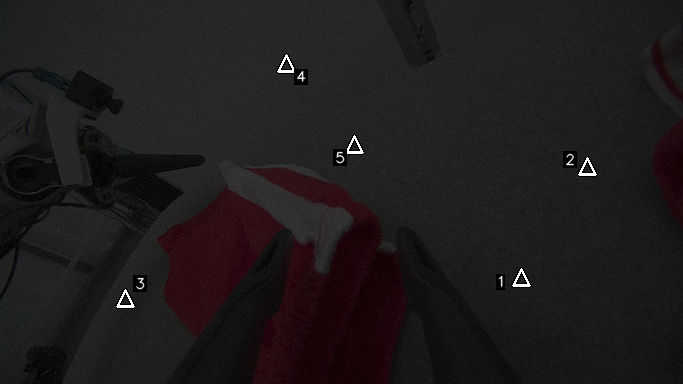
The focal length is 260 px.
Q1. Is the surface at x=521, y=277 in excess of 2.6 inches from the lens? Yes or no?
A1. Yes.

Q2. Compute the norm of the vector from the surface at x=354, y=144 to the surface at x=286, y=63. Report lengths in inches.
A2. 17.6 inches.

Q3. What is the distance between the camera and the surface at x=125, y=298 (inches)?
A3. 15.8 inches.

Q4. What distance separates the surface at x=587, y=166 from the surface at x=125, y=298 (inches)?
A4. 21.8 inches.

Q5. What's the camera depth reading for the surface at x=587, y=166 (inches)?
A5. 4.5 inches.

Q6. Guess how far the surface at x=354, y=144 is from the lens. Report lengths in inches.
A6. 9.7 inches.

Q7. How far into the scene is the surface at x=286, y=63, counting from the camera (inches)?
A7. 22.7 inches.

